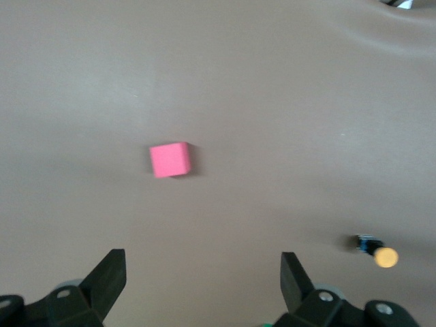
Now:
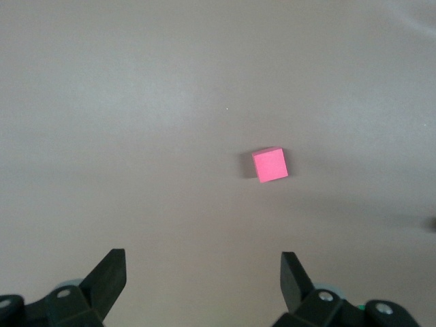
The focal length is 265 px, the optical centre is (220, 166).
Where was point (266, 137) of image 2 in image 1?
[174, 131]
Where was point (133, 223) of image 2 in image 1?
[30, 210]
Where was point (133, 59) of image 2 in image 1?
[40, 34]
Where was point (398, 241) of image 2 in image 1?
[309, 257]
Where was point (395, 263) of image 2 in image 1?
hidden
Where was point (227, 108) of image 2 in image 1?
[135, 96]
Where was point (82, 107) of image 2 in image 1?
out of view
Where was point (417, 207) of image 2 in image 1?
[330, 222]
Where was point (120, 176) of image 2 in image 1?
[20, 158]
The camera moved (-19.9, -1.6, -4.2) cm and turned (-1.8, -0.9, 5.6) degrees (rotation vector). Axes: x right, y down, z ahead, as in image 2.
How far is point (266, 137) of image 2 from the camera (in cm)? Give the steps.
In image 1: (174, 131)
Lens distortion: small
Without the rotation = (174, 131) rotated by (1.8, 0.9, -5.6) degrees = (174, 127)
Parallax in x = 174 − 266 = -92 px
Pixels from centre = 174 − 220 = -46 px
Depth = (focal length × move right − pixels from centre × move ahead) / parallax = (265 × (-19.9) − (-46) × (-4.2)) / (-92) = (-5273.5 − 193.2) / (-92) = -5466.7 / (-92) = 59.4 cm
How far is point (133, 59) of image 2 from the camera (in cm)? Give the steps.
In image 1: (40, 34)
Lens distortion: small
Without the rotation = (40, 34) rotated by (1.8, 0.9, -5.6) degrees = (31, 43)
Parallax in x = 31 − 133 = -102 px
Pixels from centre = 31 − 220 = -189 px
Depth = (focal length × move right − pixels from centre × move ahead) / parallax = (265 × (-19.9) − (-189) × (-4.2)) / (-102) = (-5273.5 − 793.8) / (-102) = -6067.3 / (-102) = 59.5 cm
